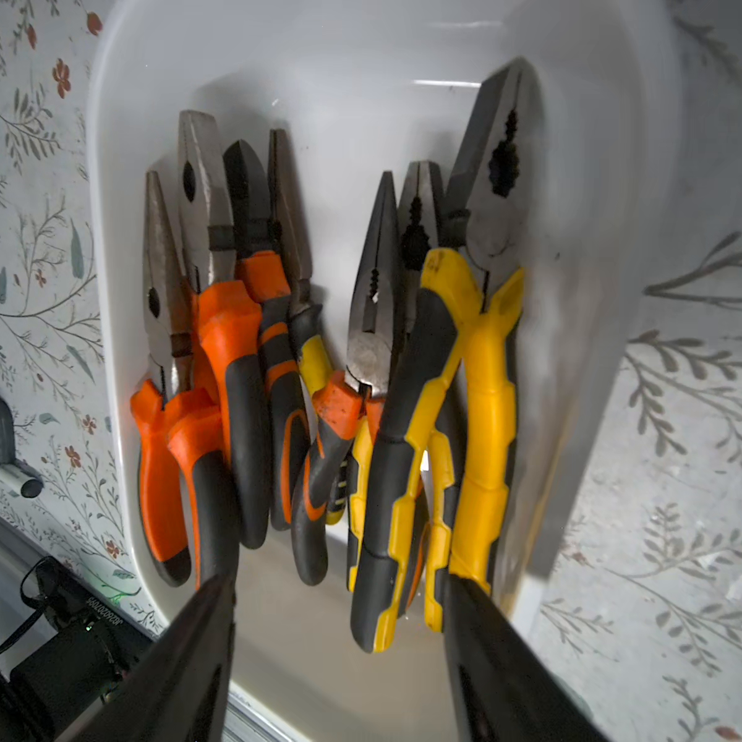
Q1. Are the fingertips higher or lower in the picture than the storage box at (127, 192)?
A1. lower

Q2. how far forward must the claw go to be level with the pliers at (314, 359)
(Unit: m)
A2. about 0.101 m

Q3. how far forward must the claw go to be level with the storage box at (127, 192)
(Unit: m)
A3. about 0.096 m

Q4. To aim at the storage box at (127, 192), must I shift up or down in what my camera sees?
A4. up

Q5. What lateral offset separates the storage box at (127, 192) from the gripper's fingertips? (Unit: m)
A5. left 0.079 m

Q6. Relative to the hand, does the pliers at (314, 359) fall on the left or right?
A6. left

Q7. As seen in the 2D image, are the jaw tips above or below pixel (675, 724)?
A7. above

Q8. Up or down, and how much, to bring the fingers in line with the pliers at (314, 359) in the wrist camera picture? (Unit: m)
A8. up 0.008 m

